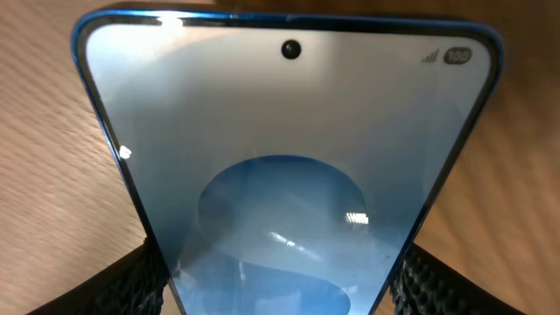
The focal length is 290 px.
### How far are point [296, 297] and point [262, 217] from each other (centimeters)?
3.5cm

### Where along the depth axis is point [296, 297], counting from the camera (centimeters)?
9.6cm

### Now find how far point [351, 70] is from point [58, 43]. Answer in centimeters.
9.3cm

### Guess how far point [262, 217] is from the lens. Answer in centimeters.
8.0cm

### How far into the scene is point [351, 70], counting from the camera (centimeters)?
6.1cm

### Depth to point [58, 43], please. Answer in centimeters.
9.0cm

